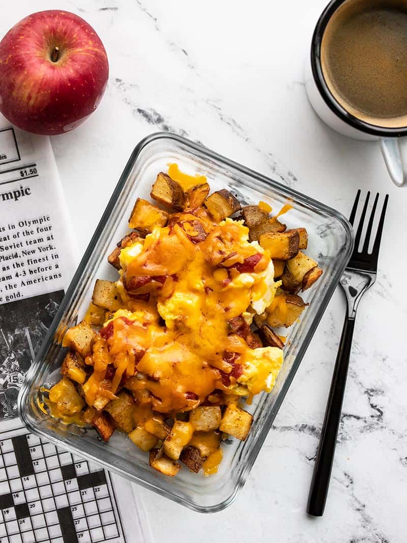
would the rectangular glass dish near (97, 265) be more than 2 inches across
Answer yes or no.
Yes.
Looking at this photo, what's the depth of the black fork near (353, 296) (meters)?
It's roughly 0.544 meters from the lens.
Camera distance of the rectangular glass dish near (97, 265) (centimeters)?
Roughly 52.5 centimeters from the viewpoint.
